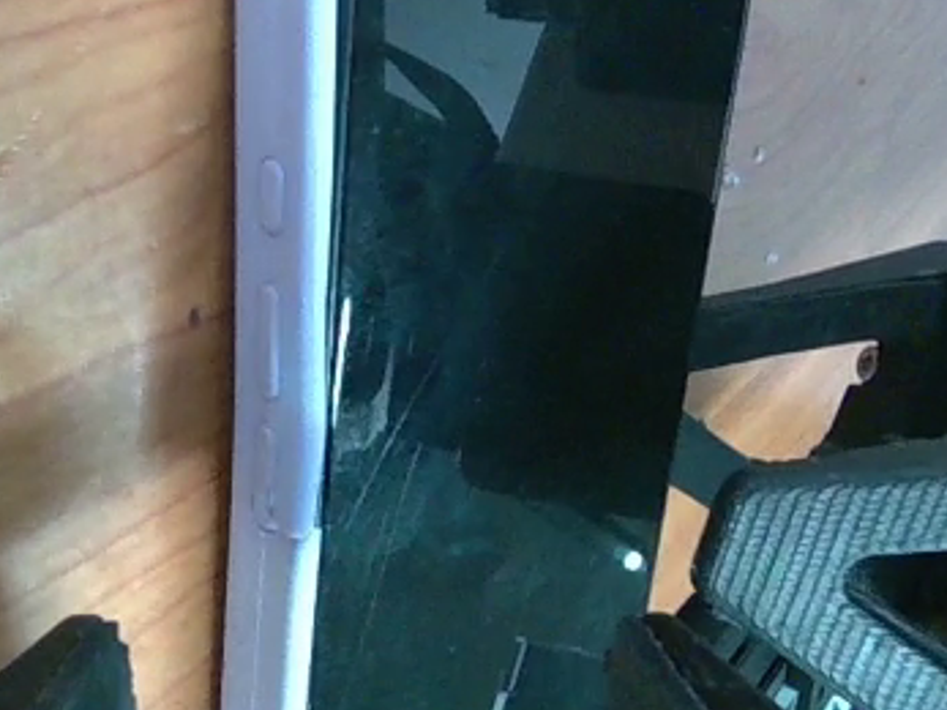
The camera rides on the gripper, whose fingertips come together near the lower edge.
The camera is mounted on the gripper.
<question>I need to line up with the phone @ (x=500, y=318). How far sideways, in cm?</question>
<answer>right: 1.4 centimeters</answer>
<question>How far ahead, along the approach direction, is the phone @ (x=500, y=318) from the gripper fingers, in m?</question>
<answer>roughly 0.033 meters</answer>
